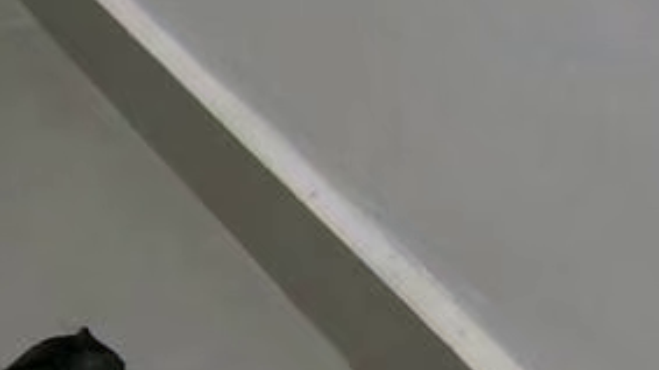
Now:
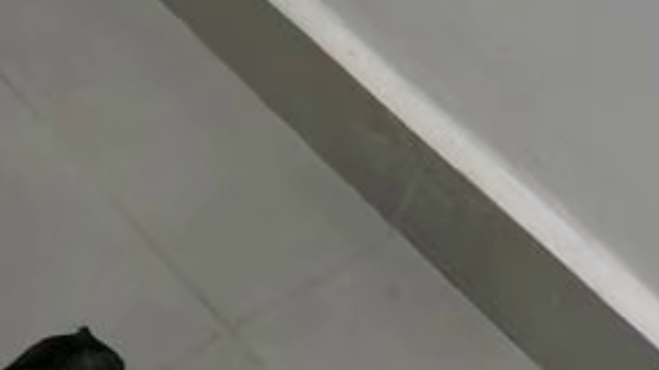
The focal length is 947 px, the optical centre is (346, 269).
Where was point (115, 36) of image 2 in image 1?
[197, 294]
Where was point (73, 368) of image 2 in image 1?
on the gripper
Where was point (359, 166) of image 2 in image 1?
out of view
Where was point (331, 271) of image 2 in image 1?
out of view
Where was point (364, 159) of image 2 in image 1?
out of view
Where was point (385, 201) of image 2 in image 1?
out of view
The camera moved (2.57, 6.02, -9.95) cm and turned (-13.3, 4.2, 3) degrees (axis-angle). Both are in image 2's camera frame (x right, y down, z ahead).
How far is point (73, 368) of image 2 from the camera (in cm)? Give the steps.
Match in image 1: it moves with the camera, so can't triangulate
Estimated depth ≈ 9.0 cm
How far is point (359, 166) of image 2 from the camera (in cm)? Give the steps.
Match in image 1: out of view, so can't triangulate
Estimated depth ≈ 79.4 cm
